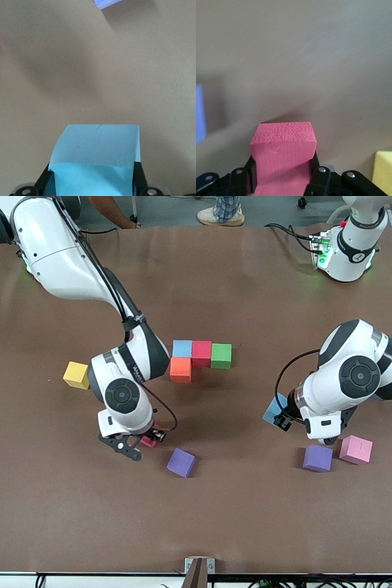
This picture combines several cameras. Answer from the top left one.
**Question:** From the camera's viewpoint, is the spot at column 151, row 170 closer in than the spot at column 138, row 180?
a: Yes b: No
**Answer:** b

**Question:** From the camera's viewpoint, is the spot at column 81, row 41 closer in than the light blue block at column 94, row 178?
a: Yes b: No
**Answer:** b

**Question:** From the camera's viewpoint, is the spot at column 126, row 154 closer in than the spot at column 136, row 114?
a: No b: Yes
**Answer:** b

